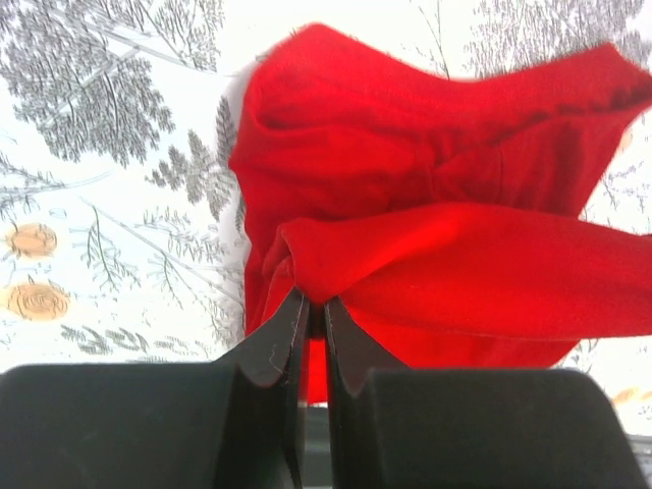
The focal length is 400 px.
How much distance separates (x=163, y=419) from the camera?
0.101 feet

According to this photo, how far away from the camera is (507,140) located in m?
0.212

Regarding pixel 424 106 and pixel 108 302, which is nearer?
pixel 424 106

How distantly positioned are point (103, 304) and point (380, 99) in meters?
0.183

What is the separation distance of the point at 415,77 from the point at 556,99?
0.083 metres

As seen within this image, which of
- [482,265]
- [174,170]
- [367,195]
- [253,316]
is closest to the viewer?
[482,265]

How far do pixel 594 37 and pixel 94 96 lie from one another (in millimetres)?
237

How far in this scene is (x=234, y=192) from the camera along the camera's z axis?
201mm

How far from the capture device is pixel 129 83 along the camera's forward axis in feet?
0.535

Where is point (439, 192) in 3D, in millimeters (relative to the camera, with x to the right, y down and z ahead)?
(66, -31, 217)

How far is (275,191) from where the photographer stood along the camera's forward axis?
0.199m

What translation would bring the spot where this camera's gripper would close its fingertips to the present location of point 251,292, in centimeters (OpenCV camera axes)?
(-3.7, 0.8, 8.1)

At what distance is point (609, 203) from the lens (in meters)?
0.267

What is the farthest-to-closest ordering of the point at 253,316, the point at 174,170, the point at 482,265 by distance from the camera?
the point at 253,316
the point at 174,170
the point at 482,265

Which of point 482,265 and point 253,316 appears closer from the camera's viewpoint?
point 482,265

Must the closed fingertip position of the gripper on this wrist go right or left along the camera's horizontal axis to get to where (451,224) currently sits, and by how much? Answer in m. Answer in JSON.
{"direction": "right", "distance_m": 0.055}

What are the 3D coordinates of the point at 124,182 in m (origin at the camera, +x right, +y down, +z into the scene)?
(-0.090, -0.031, 0.186)

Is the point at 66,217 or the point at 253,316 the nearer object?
the point at 66,217

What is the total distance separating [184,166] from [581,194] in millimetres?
226

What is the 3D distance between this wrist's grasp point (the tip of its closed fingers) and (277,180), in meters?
0.072

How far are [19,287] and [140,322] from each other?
62mm

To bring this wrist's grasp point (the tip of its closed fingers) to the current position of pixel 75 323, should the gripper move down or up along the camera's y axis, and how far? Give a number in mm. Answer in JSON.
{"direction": "down", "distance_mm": 24}

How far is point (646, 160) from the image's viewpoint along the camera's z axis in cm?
25.3

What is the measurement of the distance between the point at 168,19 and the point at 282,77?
4.9 cm

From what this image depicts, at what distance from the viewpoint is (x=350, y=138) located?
19.2 centimetres

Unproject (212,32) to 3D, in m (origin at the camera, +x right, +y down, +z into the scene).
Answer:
(-0.043, -0.087, 0.160)

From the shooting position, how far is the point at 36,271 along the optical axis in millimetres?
201
